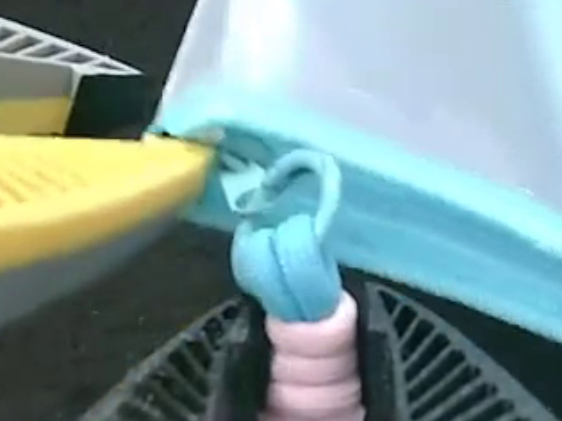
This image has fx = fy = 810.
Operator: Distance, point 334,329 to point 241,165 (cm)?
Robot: 3.5 centimeters.
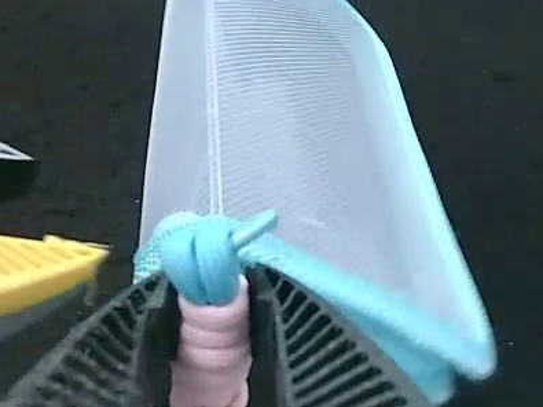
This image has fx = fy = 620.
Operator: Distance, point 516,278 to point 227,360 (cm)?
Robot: 17.8 centimeters.
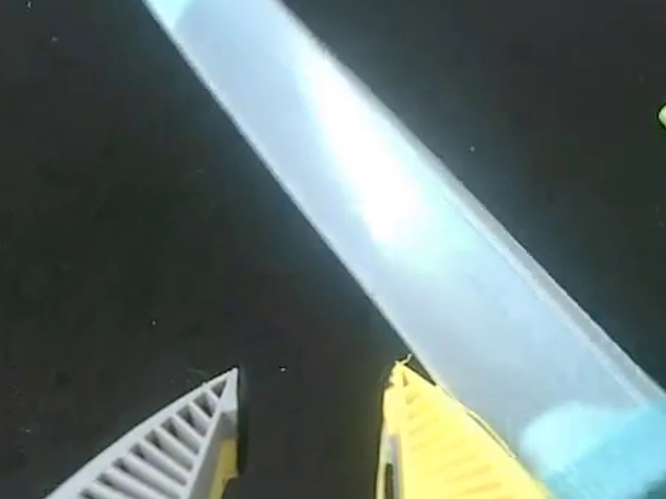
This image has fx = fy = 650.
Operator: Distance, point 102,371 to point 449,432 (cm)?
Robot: 15.5 centimeters.
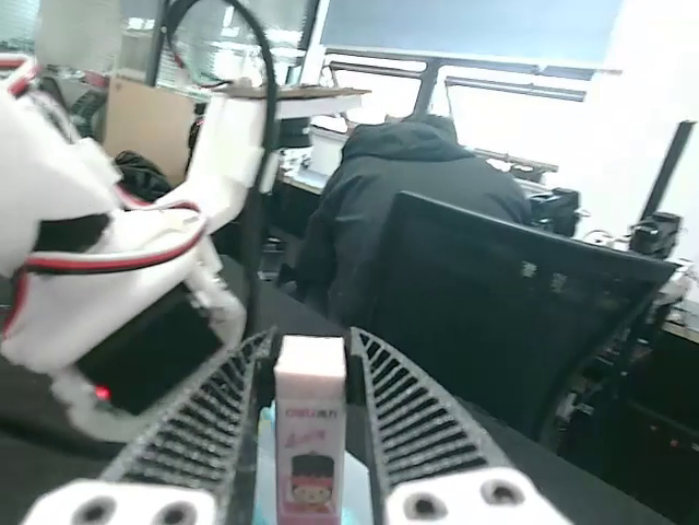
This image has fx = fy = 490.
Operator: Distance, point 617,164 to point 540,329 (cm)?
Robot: 178.9 centimeters.
